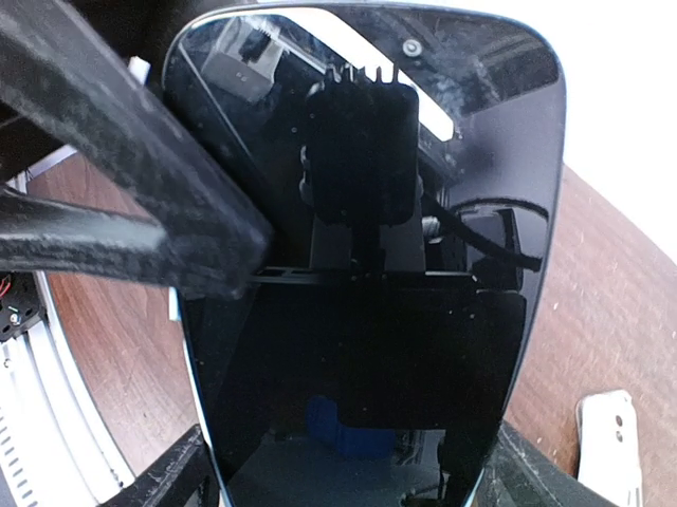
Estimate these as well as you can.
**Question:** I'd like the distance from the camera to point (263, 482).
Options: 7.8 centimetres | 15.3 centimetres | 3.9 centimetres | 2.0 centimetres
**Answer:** 7.8 centimetres

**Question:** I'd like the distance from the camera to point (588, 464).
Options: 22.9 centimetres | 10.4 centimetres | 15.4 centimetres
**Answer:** 22.9 centimetres

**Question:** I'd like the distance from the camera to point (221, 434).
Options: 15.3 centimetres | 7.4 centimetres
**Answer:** 7.4 centimetres

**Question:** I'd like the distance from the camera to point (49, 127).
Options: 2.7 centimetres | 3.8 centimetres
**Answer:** 3.8 centimetres

